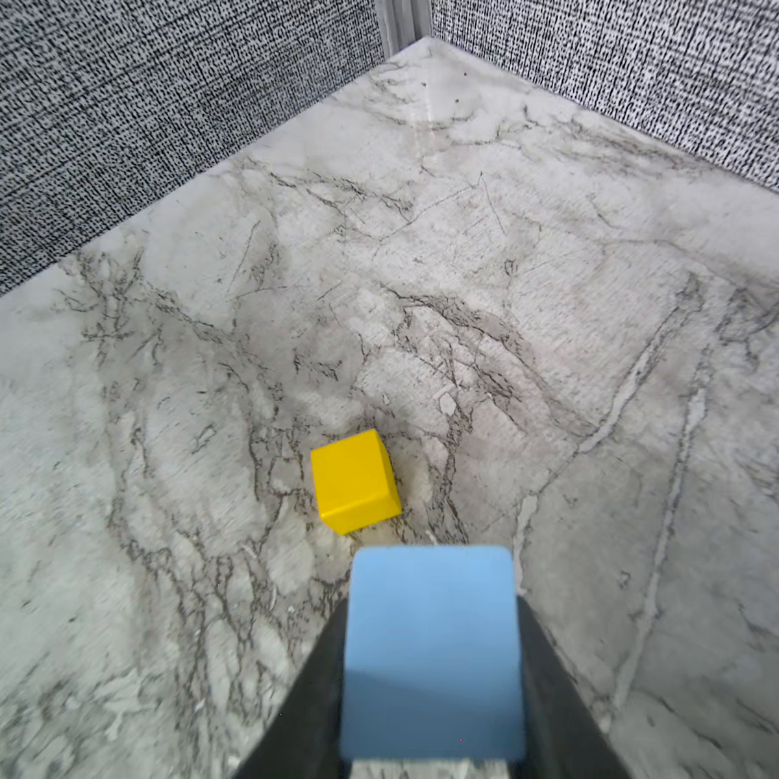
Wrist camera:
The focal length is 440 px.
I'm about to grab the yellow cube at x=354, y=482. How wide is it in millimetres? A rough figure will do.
35
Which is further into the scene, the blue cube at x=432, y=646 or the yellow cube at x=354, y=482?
yellow cube
